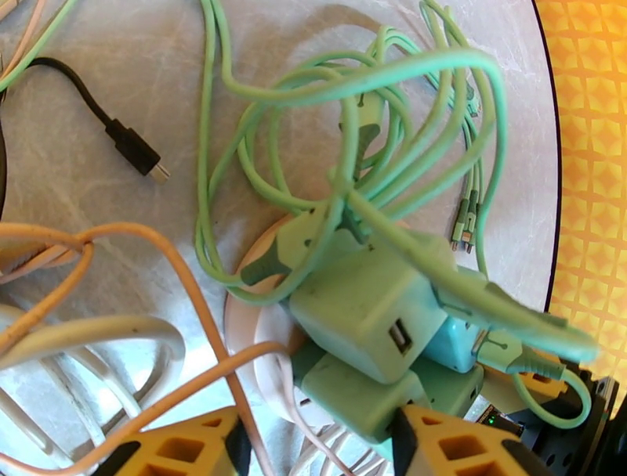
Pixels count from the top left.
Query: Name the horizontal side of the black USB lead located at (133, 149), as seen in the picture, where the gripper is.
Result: Right.
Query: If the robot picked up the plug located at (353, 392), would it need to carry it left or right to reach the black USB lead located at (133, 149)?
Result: Left.
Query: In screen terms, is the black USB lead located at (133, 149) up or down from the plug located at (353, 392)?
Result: Up.
